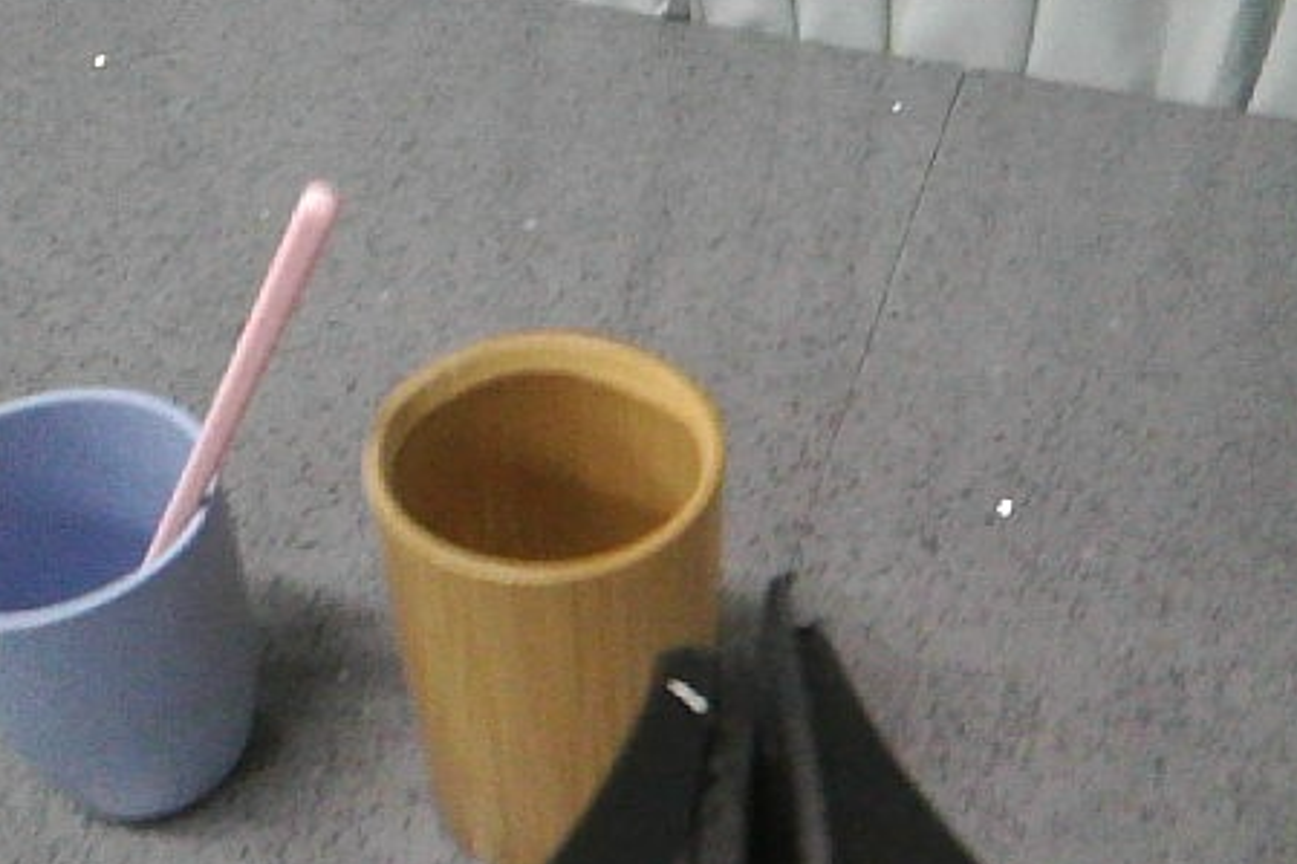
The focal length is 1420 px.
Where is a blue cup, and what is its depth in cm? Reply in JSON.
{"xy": [111, 663], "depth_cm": 33.1}
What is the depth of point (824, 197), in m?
0.632
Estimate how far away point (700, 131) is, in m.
0.673
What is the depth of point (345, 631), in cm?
44.4
